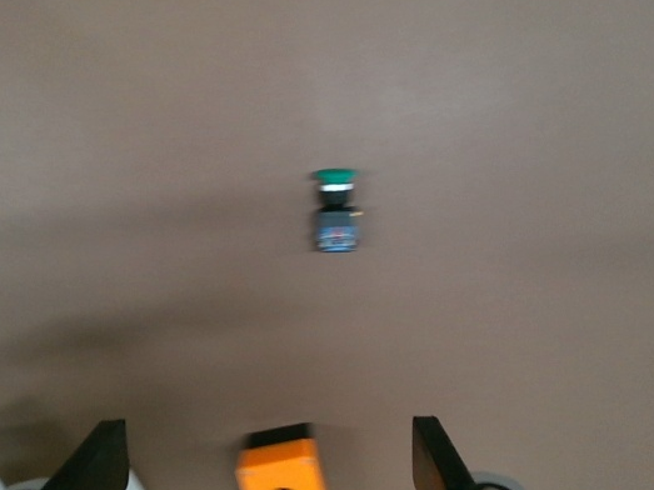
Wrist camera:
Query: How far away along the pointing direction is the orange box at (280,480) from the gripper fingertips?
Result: Approximately 29.3 cm
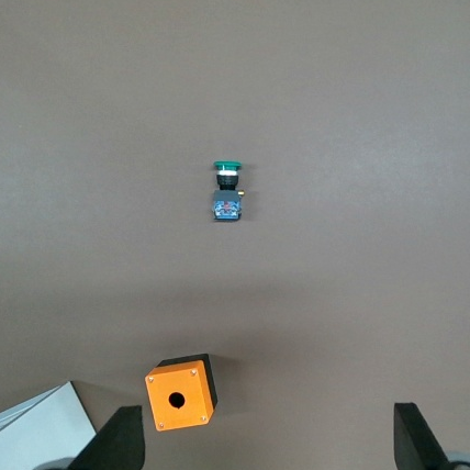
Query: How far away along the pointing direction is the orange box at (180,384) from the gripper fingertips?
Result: Approximately 38.6 cm
